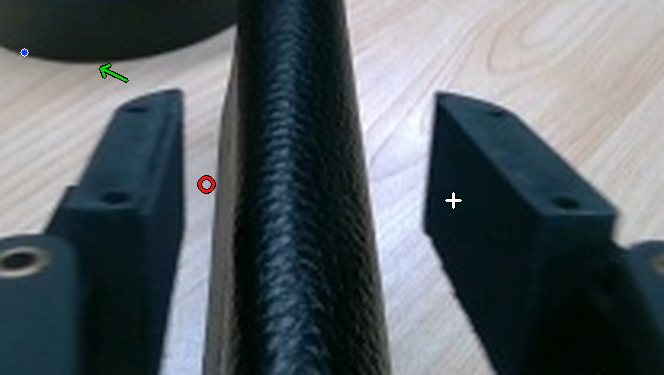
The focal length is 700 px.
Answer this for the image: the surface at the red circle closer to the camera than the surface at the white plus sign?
No.
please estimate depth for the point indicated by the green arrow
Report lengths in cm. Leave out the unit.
26.1
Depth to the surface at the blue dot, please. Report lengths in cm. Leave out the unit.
26.2
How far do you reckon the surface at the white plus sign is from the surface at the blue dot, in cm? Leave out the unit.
22.3
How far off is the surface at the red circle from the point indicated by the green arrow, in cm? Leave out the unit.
7.7
